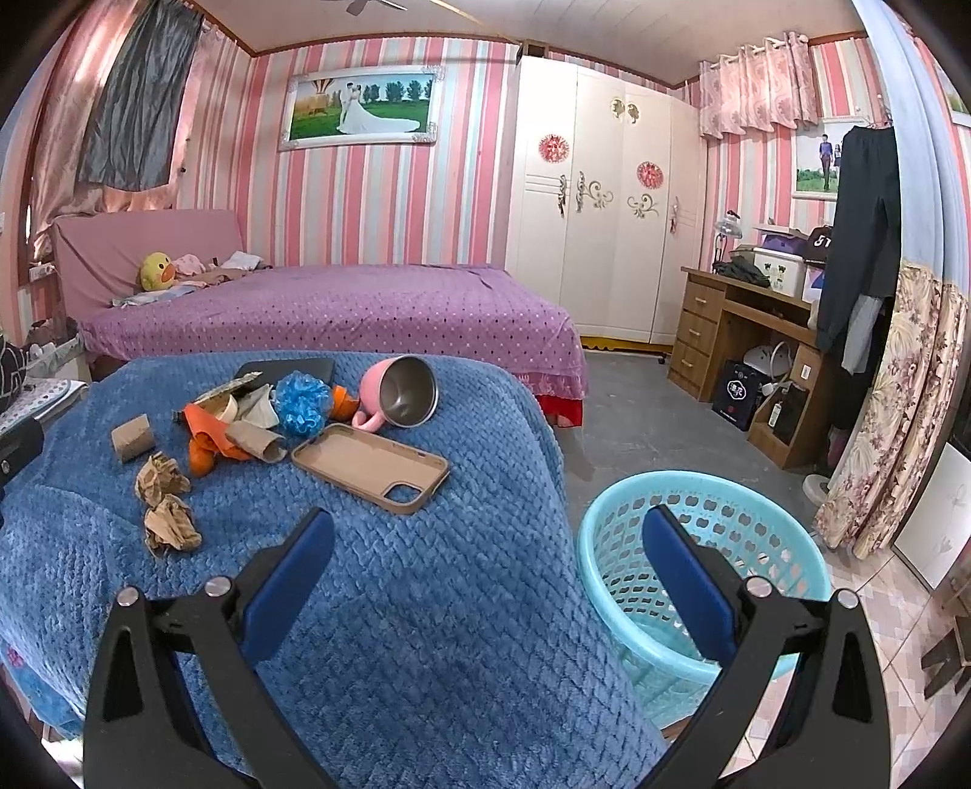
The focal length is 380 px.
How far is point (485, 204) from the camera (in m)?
2.755
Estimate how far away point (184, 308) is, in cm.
108.0
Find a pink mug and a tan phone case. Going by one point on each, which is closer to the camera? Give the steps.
Pink mug: pixel (399, 387), depth ≈ 43.7 cm
Tan phone case: pixel (365, 464), depth ≈ 33.7 cm
Comparison: 33.7 < 43.7
Answer: tan phone case
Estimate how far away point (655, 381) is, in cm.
219.3
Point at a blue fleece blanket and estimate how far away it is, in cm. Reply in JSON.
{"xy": [446, 653], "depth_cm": 18.0}
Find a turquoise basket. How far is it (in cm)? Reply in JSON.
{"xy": [726, 516], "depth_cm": 34.1}
